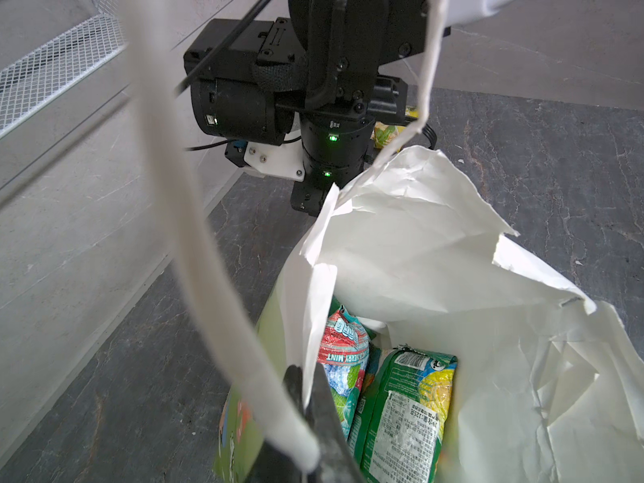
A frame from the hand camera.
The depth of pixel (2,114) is 20.8 cm.
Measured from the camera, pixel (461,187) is 14.9 cm away.
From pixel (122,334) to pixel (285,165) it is 38.1 cm.
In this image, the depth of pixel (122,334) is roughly 41.8 cm.
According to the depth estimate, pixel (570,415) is 17.1 cm from the camera.
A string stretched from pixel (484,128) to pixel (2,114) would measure 64.0 cm.
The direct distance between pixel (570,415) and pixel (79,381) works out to 56.3 cm.
